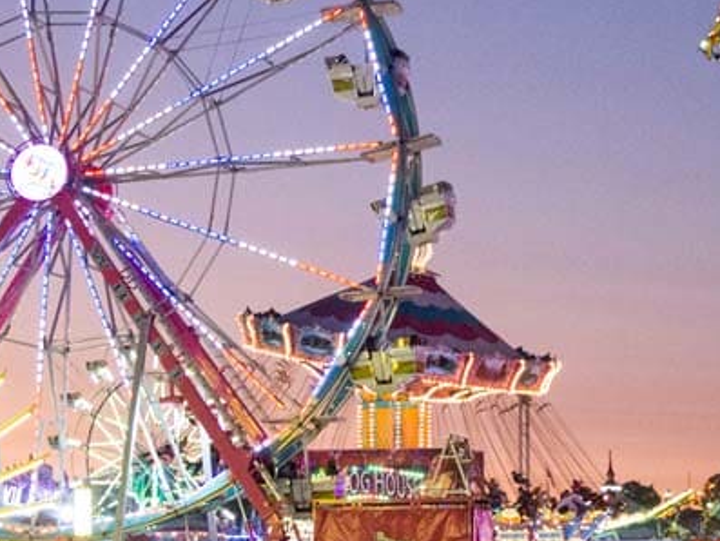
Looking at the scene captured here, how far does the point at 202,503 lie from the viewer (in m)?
35.9

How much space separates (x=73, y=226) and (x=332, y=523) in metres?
8.20

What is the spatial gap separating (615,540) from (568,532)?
40.3ft

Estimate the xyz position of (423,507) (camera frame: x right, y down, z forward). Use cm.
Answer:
(115, 429, 3262)

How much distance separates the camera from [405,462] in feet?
152

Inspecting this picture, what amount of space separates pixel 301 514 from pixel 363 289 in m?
6.36

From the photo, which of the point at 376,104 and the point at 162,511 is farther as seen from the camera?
the point at 162,511

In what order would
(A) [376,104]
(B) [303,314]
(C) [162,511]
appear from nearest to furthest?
(A) [376,104], (C) [162,511], (B) [303,314]

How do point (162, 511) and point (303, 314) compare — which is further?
point (303, 314)

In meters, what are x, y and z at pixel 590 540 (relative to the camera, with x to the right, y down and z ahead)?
(8.82, 10.33, 68.69)

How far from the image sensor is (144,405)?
35749 millimetres

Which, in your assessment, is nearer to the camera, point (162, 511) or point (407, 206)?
point (407, 206)

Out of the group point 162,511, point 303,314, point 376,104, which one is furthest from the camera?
point 303,314

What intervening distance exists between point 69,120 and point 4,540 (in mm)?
8025

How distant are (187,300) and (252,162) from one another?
293 cm

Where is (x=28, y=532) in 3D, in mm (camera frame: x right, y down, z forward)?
(-6247, 4951, 34481)

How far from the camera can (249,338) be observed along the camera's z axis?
158 ft

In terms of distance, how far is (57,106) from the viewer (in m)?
28.1

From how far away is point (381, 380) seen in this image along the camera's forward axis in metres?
28.5

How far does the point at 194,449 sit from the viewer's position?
5047cm

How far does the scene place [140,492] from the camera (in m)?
43.7

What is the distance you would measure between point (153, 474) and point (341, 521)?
28.9ft

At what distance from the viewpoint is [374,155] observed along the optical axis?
2716 centimetres
